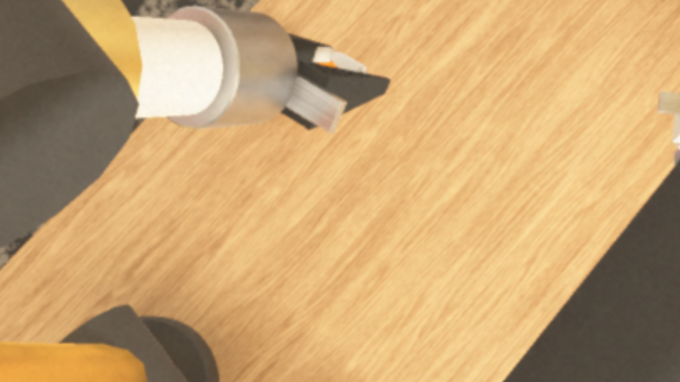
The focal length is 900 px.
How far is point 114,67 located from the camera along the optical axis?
0.34m

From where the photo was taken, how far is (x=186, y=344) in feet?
3.03

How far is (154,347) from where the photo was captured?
86.2 centimetres

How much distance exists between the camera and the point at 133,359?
0.82 m

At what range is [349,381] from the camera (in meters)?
0.93

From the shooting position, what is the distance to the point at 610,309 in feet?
0.93

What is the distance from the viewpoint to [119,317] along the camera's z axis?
856 mm

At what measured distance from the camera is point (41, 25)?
0.32m

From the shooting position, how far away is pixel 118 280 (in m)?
0.98
